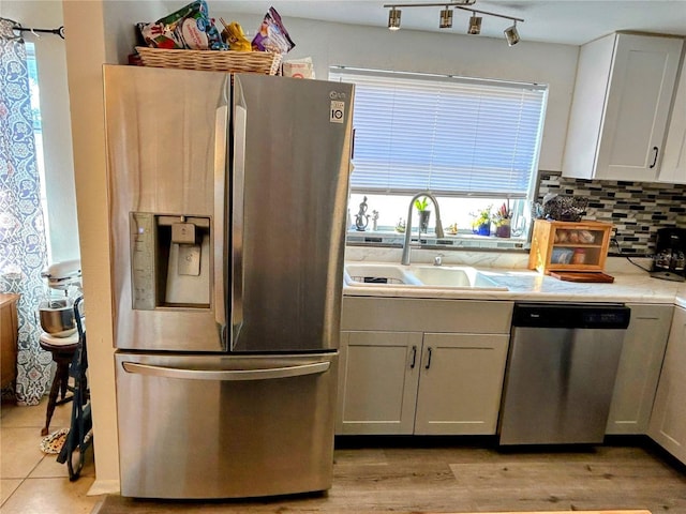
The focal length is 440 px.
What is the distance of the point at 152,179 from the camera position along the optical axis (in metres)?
1.53

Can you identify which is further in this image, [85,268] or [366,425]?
[366,425]

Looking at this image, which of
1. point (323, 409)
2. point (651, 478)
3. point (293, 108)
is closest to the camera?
point (293, 108)

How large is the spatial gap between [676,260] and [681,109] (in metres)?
0.92

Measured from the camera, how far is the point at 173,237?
159 cm

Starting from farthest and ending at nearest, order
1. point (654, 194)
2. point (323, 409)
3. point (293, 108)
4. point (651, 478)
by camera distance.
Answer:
1. point (654, 194)
2. point (651, 478)
3. point (323, 409)
4. point (293, 108)

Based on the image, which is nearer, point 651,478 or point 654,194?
point 651,478

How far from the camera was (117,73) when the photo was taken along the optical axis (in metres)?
1.46

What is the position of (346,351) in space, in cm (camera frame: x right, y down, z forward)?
(2, 47, 216)

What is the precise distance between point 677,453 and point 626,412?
0.88ft

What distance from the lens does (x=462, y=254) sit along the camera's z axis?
2.76 m

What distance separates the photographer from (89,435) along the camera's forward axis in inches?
83.8

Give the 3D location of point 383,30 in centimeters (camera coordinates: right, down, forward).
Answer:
(23, -128, 248)

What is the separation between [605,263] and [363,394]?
170 centimetres

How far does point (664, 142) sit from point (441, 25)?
4.80 ft

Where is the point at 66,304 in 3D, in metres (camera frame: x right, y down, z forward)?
(-1.41, 0.24, 2.23)

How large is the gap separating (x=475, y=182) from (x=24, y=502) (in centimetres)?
281

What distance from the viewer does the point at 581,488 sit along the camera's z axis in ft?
6.91

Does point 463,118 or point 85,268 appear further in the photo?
point 463,118

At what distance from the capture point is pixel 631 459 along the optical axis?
2338mm

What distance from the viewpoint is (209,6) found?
2283 mm

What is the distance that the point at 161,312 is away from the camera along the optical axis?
1.62 m

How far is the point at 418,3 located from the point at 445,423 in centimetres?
208
